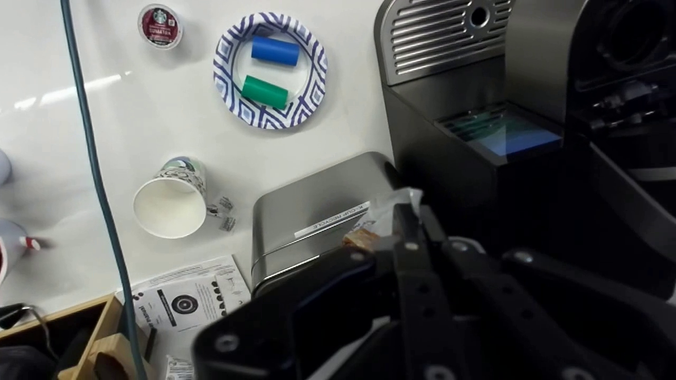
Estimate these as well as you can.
The crinkled grey packet at pixel (385, 211) vs the worktop at pixel (348, 124): is the first one nearer the camera? (Y/N) Y
ok so the spot at (90, 265) and the spot at (324, 85), which one is further away from the camera in this shot spot at (90, 265)
Check whether the distance from the camera to the spot at (277, 91) exceeds 400 mm. (Y/N) Y
Which of these is closer to the viewer: the spot at (105, 164) or the spot at (369, 337)? spot at (369, 337)
Find the distance between the spot at (109, 94) and the camera. In mm, please. 522
Can you tell how far the spot at (654, 174) is from the camera (mm)? 268
How far is the crinkled grey packet at pixel (385, 211) located from the worktop at pixel (348, 124) (mm)? 447
